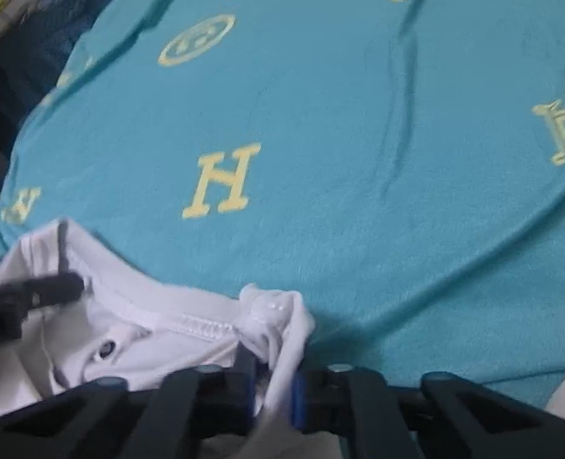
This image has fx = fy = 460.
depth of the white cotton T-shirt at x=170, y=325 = 183 mm.
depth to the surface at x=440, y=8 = 286 mm.
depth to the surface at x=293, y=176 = 242 mm.
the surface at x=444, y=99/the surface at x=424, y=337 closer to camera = The surface at x=424, y=337.
